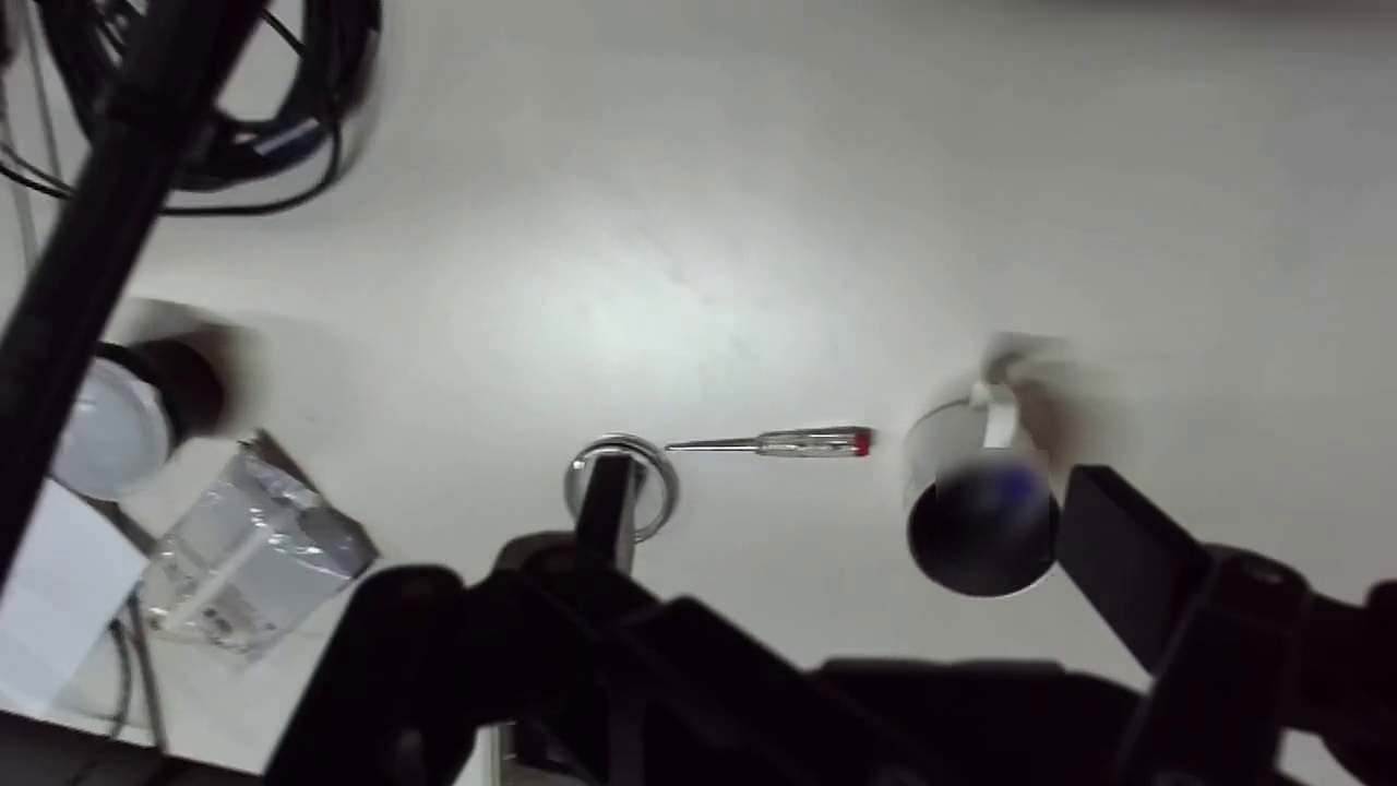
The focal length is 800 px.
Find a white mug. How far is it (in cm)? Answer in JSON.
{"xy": [977, 498], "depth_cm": 43.4}
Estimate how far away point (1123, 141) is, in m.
0.45
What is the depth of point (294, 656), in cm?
70.2
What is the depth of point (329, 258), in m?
0.57
